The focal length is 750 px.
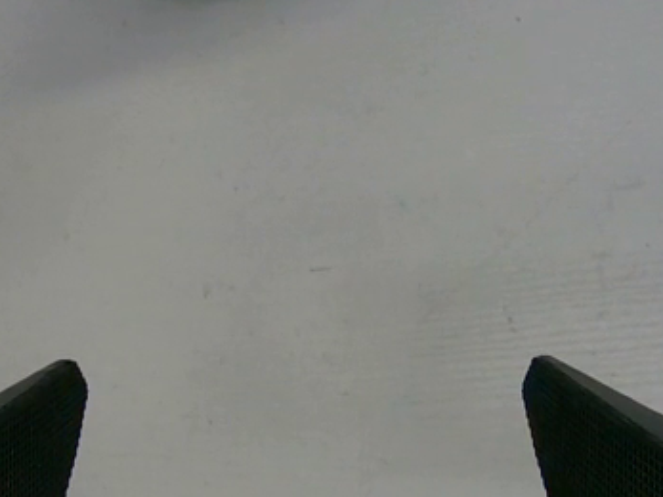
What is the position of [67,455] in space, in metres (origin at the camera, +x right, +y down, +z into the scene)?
(-0.049, 0.039, 0.137)

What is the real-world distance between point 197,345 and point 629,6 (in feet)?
0.880

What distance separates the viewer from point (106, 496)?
38.2 cm

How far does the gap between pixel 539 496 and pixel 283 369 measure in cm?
13.1

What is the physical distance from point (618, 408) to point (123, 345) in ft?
1.083

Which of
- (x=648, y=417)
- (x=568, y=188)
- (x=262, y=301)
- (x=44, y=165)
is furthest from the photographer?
(x=44, y=165)

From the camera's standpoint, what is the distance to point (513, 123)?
1.192ft

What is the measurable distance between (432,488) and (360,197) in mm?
143

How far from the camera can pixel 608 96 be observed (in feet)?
1.155

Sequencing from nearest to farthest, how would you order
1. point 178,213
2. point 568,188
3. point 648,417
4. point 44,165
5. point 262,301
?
1. point 648,417
2. point 568,188
3. point 262,301
4. point 178,213
5. point 44,165

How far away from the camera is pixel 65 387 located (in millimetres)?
135

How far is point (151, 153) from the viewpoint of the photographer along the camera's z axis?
42.9 cm

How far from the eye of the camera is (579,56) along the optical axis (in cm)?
36.1

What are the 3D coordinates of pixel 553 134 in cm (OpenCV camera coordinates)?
(10.3, -5.3, 35.6)

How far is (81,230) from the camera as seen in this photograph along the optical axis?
16.96 inches

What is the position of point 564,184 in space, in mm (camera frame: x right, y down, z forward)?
(107, -29, 348)

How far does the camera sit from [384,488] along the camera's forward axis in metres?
0.338

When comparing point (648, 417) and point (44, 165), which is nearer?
point (648, 417)

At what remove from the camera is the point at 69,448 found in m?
0.137

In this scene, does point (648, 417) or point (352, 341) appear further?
point (352, 341)

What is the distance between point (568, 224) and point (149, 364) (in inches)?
8.72

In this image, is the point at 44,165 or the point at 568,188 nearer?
the point at 568,188

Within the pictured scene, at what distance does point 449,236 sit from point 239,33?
0.174m
